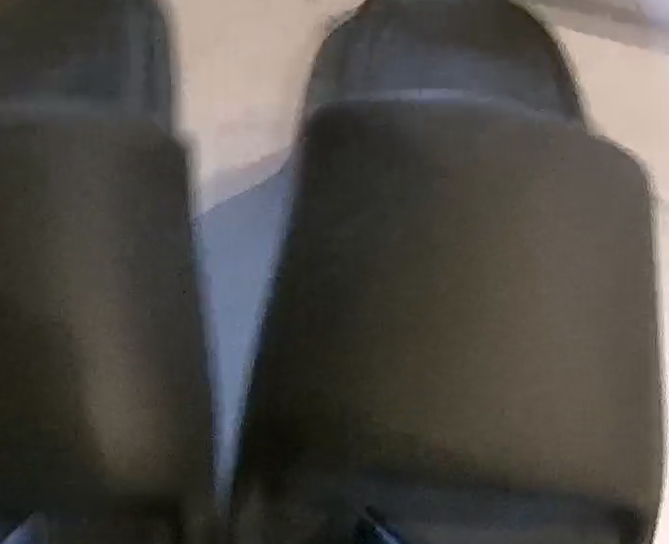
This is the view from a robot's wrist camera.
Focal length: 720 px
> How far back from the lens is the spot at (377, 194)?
approximately 6.1 inches
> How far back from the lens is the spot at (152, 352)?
approximately 5.4 inches
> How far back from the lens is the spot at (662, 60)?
approximately 12.7 inches
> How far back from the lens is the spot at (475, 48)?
approximately 9.3 inches
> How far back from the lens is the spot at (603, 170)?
approximately 6.3 inches
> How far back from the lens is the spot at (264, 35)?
approximately 11.8 inches
